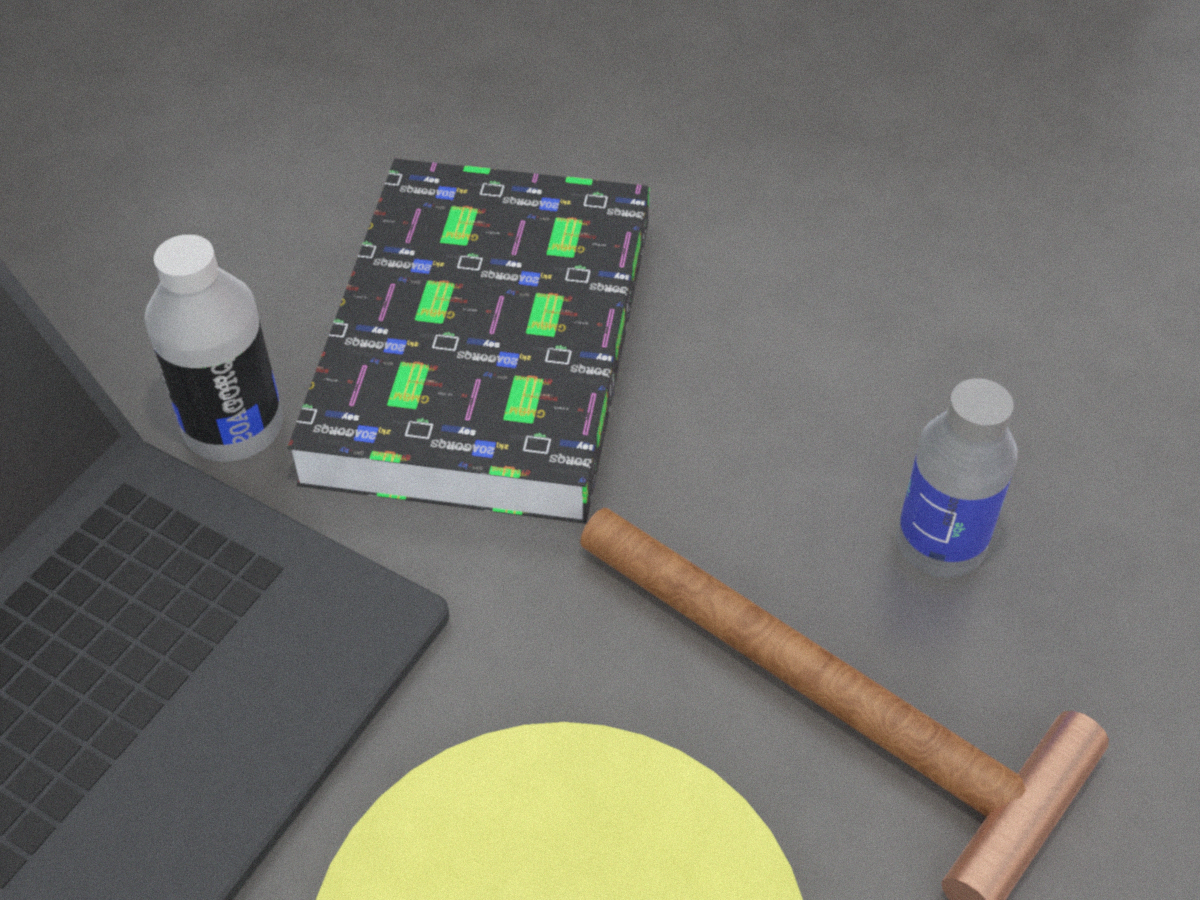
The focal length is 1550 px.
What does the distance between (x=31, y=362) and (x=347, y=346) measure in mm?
171

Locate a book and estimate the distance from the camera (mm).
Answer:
(477, 342), 890 mm

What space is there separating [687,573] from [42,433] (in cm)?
35.3

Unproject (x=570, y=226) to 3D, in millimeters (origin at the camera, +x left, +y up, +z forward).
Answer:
(18, 137, 950)

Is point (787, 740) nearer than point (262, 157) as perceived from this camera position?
Yes

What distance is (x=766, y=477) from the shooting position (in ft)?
2.859

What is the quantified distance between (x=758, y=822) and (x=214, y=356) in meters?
0.367

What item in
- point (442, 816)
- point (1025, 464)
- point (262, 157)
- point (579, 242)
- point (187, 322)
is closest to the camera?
point (442, 816)

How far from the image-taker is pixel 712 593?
2.599 feet

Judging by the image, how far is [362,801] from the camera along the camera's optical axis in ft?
2.454

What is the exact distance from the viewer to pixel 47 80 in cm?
109.4

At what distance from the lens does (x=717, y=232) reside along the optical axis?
3.268ft

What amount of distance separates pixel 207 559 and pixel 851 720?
0.346m

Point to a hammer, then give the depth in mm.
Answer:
(878, 713), 750 mm

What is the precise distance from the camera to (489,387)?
868mm

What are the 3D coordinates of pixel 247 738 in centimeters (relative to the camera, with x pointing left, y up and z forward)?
(17.2, -14.1, 75.6)

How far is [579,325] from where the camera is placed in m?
0.898

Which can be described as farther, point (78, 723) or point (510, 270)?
point (510, 270)

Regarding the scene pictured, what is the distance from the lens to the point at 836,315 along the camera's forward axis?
3.116 feet
